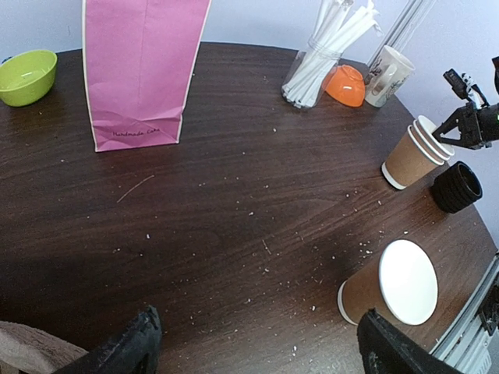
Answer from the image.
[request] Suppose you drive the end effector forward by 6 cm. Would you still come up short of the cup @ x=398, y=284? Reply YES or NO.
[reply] YES
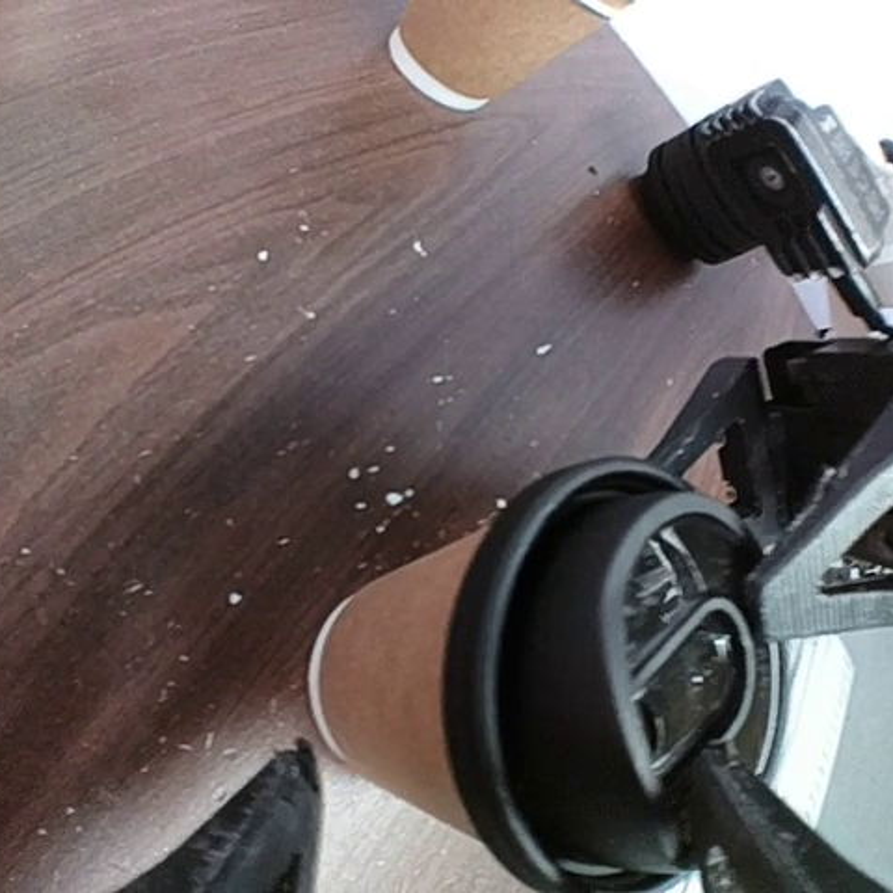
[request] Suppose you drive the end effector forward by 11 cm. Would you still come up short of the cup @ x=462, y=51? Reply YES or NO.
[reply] YES
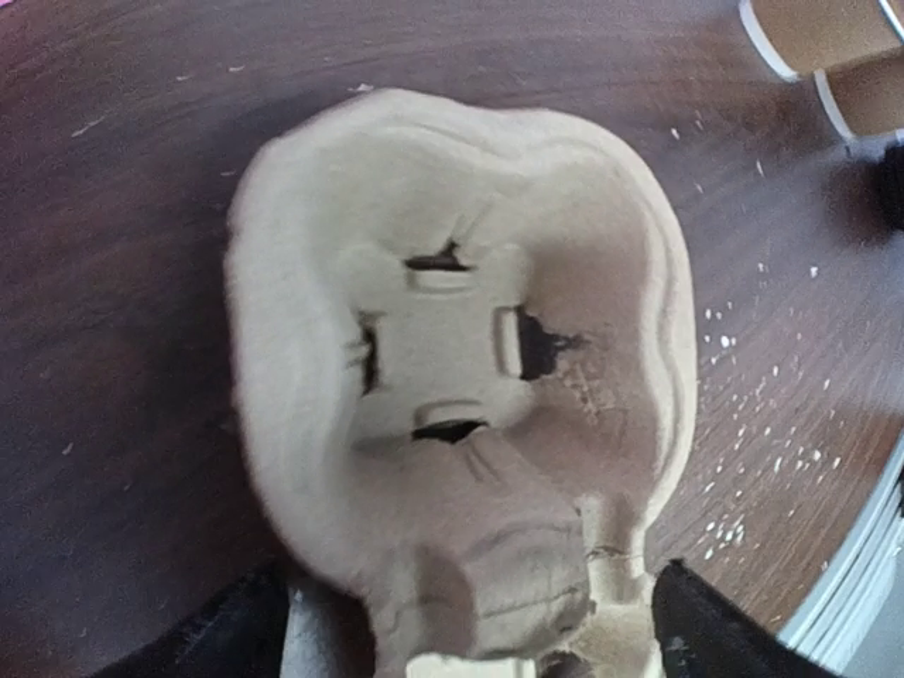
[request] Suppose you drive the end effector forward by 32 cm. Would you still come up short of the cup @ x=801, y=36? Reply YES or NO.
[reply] NO
